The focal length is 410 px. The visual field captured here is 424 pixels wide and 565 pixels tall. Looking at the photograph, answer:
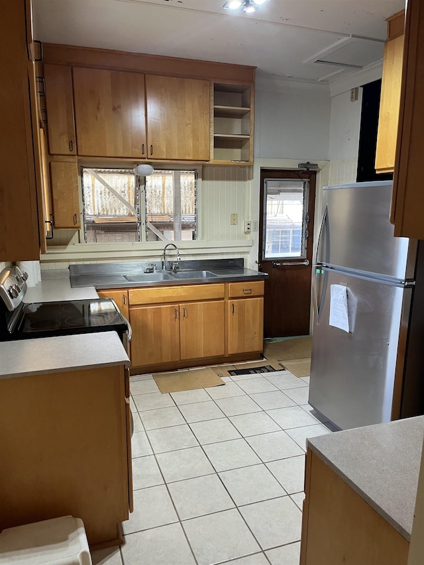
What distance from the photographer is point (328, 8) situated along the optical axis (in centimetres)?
259

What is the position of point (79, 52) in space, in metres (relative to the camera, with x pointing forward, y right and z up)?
(3.31, -1.08, 1.87)

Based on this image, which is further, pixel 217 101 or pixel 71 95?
pixel 217 101

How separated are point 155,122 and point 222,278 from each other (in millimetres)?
1524

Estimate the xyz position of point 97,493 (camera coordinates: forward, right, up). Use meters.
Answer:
(1.79, -0.50, -0.93)

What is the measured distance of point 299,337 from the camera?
4809mm

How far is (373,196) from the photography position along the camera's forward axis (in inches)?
92.0

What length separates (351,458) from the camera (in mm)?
1146

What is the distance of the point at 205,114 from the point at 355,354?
2.50 metres

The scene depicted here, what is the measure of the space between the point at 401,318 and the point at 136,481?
5.70 ft

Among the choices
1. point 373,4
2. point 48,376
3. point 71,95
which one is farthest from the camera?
point 71,95

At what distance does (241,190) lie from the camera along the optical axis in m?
4.30

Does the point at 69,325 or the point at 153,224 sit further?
the point at 153,224

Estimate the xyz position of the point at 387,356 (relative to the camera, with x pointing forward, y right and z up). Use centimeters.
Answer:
(234, 101, -43)

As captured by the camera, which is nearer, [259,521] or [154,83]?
[259,521]

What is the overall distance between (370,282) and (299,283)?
7.73 feet

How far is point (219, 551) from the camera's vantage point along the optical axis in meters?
1.82

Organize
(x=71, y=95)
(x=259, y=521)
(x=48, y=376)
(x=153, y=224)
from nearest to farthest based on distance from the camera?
(x=48, y=376) < (x=259, y=521) < (x=71, y=95) < (x=153, y=224)

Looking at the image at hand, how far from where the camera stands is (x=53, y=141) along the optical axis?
3.34m

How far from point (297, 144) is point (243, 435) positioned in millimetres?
3131

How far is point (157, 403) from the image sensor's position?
318 centimetres

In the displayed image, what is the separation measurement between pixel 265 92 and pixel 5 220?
3621 mm

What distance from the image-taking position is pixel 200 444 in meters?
2.64
